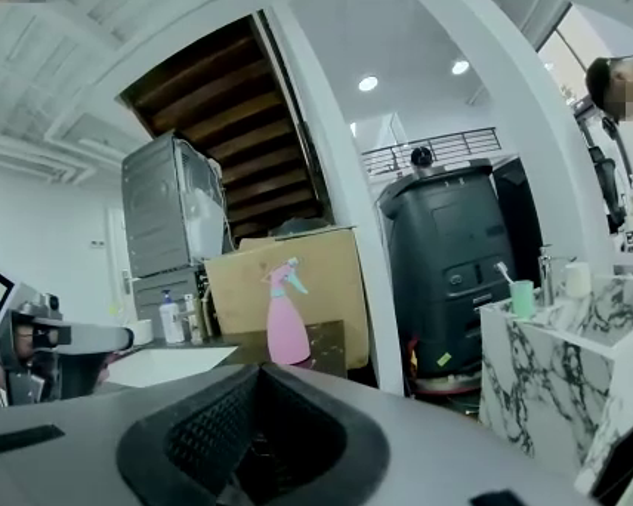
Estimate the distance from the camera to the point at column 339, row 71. 393.7 cm
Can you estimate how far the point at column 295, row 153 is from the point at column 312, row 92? 123.1 cm
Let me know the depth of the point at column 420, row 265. 100.0 cm
